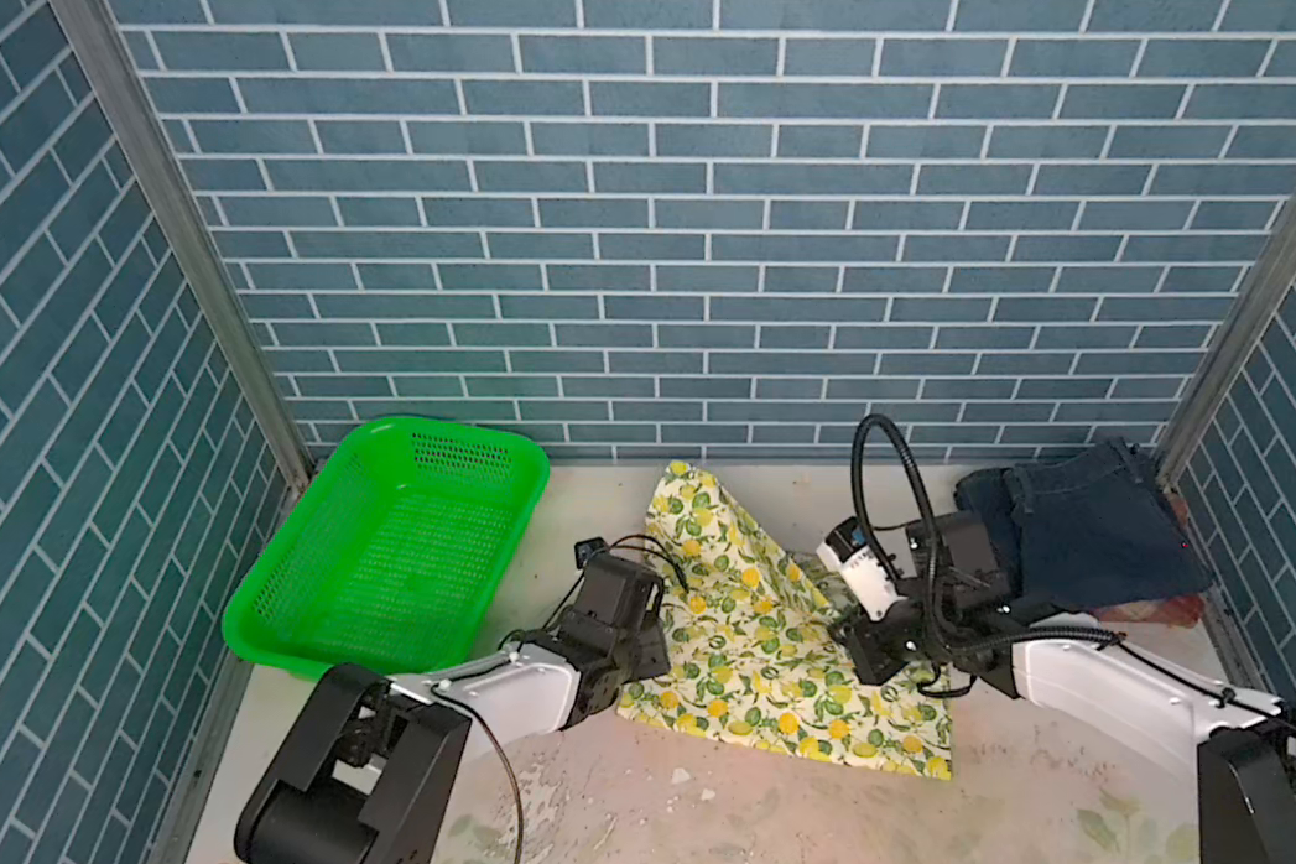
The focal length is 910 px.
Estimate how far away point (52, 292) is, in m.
0.800
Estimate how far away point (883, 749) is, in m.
0.964
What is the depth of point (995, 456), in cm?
128.5
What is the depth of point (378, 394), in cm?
119.2
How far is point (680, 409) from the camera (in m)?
1.215
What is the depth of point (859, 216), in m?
1.000
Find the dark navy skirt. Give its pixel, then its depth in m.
(1102, 526), 1.094 m
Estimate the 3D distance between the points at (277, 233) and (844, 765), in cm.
85.2
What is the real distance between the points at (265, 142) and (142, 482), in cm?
37.0
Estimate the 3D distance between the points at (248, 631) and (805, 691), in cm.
60.2
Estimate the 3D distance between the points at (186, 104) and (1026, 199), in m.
0.869
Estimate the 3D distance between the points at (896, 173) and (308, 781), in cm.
81.3
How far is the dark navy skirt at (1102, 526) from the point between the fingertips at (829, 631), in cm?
39.9
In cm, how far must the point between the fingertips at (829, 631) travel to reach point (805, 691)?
9.5
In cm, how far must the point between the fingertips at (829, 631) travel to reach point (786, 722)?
11.8
